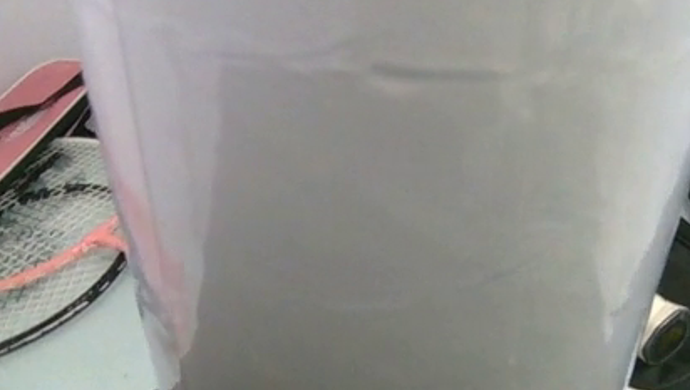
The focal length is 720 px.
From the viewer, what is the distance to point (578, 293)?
61mm

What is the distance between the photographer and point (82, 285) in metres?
0.503

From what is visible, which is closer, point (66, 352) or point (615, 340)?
point (615, 340)

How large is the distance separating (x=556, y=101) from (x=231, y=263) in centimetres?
3.0

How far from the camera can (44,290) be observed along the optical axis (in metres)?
0.509

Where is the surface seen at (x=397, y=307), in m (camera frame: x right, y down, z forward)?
(0.005, 0.009, 0.060)

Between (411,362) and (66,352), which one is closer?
(411,362)

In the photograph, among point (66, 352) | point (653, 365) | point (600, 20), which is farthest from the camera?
point (66, 352)

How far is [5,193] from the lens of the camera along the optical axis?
2.046 ft

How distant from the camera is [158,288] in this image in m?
0.070

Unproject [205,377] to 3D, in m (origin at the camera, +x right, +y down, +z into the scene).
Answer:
(-0.014, 0.018, 0.071)

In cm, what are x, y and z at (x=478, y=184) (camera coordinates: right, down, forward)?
(1.0, -0.1, 5.5)

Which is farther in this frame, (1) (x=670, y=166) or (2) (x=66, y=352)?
(2) (x=66, y=352)

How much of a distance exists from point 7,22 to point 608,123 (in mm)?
832

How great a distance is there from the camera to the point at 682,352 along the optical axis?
31.9 cm

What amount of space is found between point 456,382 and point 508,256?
1.3cm

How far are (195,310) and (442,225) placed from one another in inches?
1.01

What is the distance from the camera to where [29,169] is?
65.0 centimetres

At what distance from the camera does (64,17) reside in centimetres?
84.0

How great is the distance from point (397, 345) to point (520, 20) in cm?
2.9

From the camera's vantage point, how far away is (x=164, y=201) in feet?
0.205

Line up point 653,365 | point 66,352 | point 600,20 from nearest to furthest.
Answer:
1. point 600,20
2. point 653,365
3. point 66,352

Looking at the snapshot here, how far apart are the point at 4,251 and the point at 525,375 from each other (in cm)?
55.5
